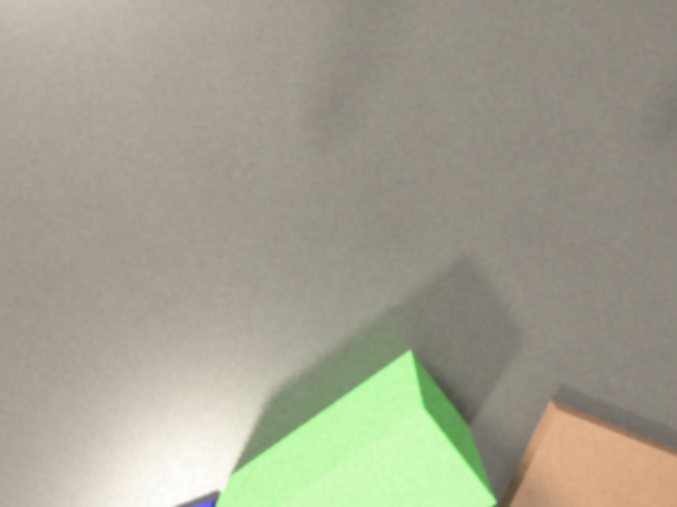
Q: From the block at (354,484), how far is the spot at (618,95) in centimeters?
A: 10.4 cm
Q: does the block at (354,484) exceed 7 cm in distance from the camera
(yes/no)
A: yes
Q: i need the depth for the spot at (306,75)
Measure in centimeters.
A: 14.0 cm
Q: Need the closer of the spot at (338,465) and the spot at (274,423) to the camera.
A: the spot at (338,465)
